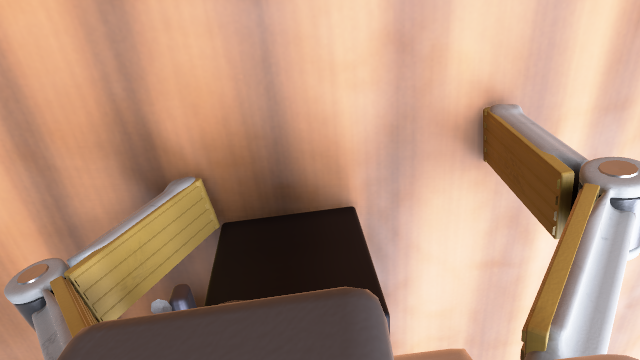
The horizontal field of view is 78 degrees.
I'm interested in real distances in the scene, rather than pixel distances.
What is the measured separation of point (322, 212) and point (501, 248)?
0.10 meters

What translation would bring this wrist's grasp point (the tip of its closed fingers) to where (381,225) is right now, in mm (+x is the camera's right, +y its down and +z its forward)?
(26, 28, 11)

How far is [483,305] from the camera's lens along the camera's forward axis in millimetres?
215

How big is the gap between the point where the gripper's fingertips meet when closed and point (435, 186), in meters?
0.05

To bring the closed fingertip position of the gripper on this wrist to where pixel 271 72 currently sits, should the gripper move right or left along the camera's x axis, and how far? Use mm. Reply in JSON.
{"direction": "left", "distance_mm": 20}

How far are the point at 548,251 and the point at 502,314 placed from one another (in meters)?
0.04

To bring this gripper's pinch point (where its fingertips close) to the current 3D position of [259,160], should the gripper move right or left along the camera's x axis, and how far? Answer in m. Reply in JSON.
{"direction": "left", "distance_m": 0.027}

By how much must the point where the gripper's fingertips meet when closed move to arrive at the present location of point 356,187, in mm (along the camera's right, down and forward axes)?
(14, 10, 0)

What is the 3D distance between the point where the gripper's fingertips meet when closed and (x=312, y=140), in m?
0.02

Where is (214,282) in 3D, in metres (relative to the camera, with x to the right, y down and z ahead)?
(-0.037, 0.036, 0.140)

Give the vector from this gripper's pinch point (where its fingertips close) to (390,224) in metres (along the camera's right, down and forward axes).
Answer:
(0.031, 0.027, 0.012)

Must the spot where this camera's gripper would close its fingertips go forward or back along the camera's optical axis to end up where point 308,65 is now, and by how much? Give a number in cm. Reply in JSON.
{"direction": "back", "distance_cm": 2.6}

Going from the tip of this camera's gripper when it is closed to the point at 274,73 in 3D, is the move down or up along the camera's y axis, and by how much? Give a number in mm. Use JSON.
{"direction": "up", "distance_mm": 33}

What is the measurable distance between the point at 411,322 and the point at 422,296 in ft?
0.06

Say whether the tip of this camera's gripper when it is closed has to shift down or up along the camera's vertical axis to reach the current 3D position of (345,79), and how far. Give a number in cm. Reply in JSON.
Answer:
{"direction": "up", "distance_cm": 3.2}

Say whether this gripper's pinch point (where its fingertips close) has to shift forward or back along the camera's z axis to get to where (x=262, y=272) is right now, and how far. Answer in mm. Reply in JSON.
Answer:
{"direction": "back", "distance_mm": 30}

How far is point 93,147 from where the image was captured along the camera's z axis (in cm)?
15.4

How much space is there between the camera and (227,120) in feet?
0.50

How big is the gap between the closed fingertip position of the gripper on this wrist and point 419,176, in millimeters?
42

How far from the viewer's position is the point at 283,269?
143 mm
